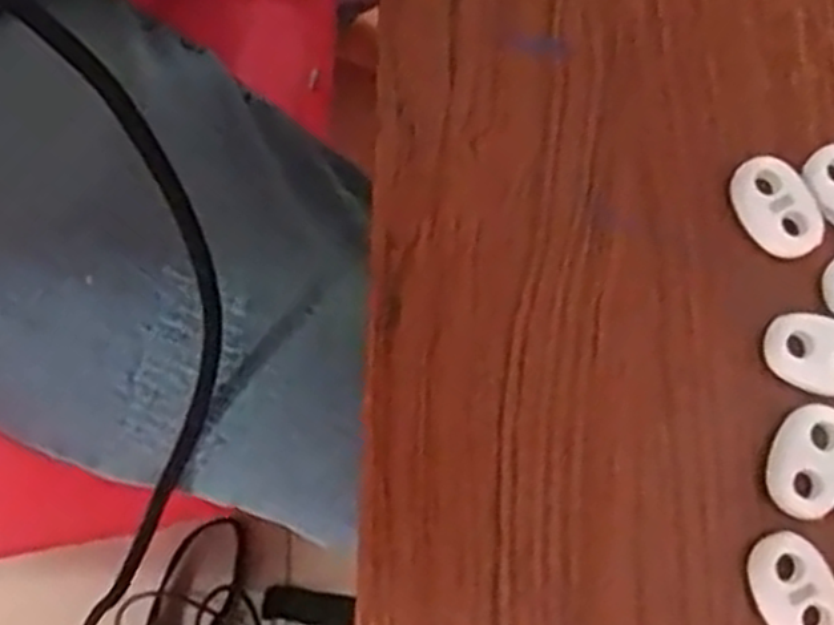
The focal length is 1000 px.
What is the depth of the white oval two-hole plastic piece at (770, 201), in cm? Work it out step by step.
Opposite edges: (746, 161), (802, 257)
Real span ≈ 2.4 cm
Apparent span = √((802 - 746)² + (257 - 161)²) = 111 px
Depth = focal length × real span / apparent span = 1000 × 2.4 / 111 = 21.6 cm
